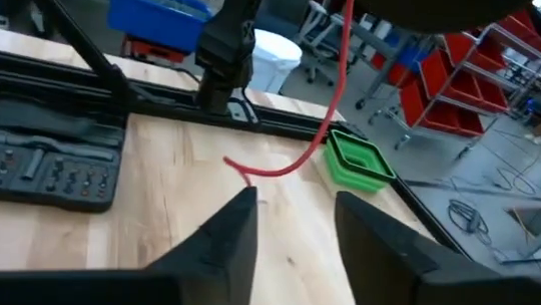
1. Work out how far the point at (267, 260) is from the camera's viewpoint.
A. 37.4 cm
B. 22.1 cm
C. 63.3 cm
A
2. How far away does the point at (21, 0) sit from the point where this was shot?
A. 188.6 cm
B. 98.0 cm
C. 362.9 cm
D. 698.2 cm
A
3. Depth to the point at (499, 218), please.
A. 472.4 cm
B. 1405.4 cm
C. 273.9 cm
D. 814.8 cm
C
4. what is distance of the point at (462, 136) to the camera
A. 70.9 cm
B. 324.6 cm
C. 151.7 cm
B
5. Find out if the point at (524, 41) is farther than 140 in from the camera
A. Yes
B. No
B
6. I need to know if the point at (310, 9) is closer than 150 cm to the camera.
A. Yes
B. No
B
